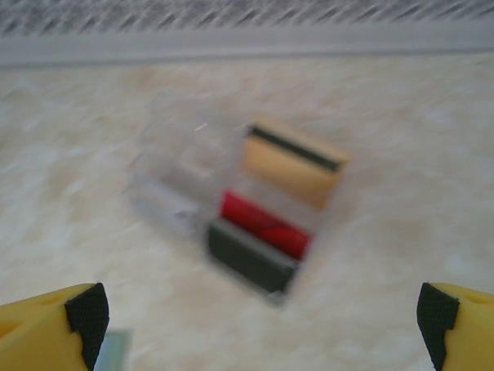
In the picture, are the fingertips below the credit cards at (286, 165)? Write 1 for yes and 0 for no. 1
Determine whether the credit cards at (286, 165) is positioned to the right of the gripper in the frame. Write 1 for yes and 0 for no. 1
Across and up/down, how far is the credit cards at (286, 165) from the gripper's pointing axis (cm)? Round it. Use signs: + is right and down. (2, 4)
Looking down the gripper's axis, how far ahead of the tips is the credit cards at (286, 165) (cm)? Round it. 18
